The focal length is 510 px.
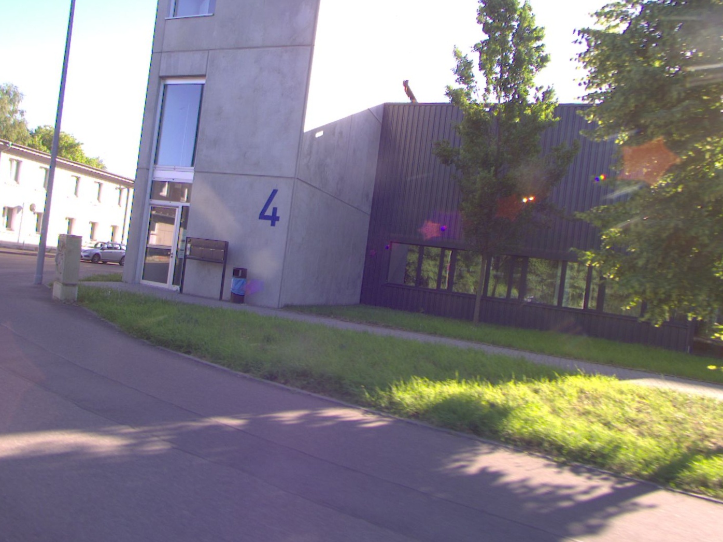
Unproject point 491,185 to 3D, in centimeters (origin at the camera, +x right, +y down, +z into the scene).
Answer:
(349, -224, 1426)

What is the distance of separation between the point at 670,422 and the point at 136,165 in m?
14.7

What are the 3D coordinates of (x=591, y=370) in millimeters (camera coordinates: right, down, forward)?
(4355, 1828, 10135)

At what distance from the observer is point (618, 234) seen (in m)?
7.44

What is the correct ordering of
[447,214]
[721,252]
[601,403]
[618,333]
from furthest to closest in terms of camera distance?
[447,214] → [618,333] → [601,403] → [721,252]

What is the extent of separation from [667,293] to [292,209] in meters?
9.57

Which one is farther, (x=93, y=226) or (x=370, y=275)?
(x=93, y=226)

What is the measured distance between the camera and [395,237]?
19997mm

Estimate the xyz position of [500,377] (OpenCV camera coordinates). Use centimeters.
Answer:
(197, 147, 751)

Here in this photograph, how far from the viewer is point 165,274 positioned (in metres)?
16.7

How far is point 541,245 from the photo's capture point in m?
18.5

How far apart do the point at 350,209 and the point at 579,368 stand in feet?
32.3

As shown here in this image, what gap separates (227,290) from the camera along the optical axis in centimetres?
1423

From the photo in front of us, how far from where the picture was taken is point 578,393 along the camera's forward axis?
733 cm

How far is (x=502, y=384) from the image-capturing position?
721 cm

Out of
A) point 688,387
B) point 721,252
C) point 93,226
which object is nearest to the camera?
point 721,252

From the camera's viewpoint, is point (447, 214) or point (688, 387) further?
point (447, 214)

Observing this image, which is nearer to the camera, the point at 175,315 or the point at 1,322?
the point at 1,322

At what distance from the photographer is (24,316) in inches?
330

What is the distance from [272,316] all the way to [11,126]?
224 feet

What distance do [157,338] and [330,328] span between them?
4000 millimetres

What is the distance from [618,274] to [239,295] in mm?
9146

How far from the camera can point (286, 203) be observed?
13.7 m
